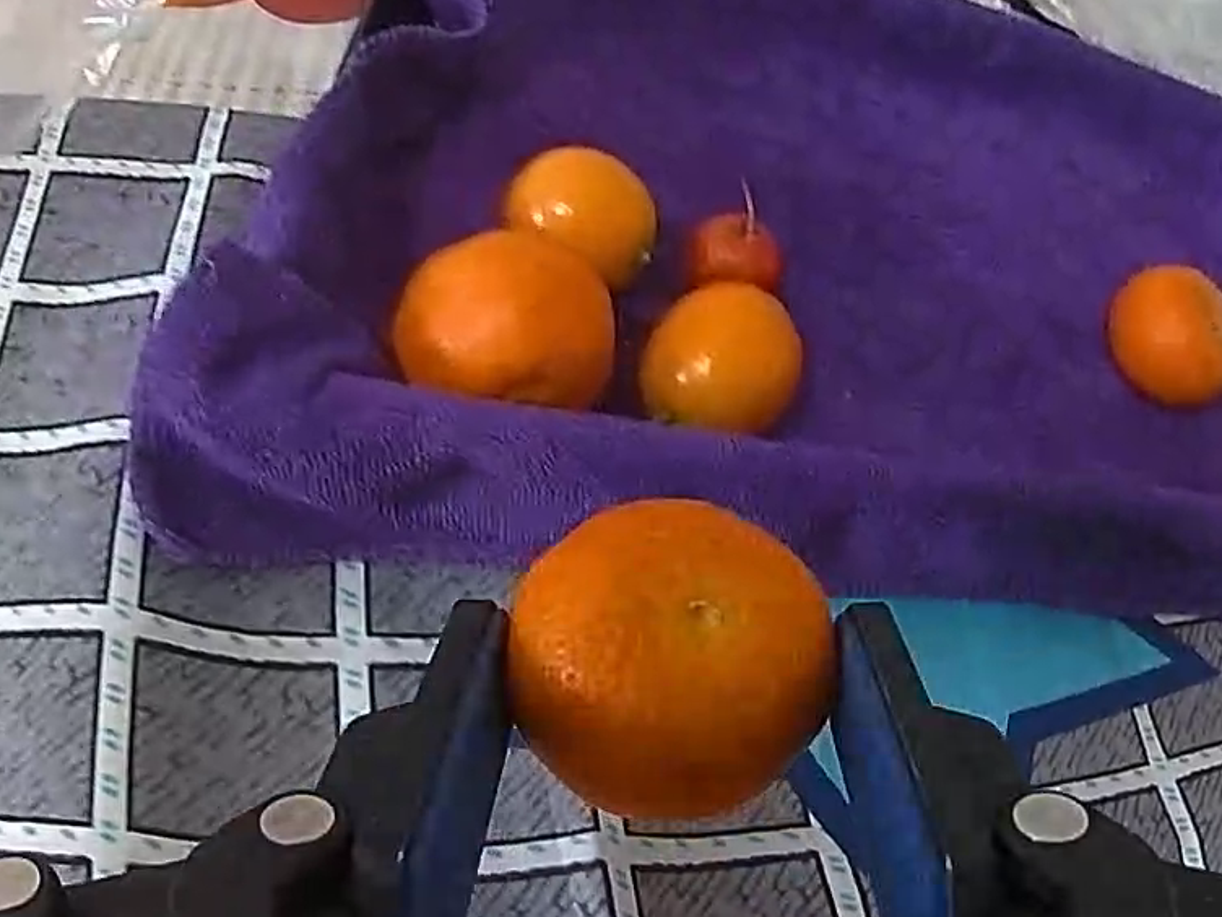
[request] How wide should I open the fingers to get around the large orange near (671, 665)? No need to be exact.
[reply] 4 cm
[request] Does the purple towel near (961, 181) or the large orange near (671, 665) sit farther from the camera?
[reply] the purple towel
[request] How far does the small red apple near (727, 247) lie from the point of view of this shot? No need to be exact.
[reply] 23 cm
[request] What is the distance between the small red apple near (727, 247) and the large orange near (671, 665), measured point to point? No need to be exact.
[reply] 14 cm
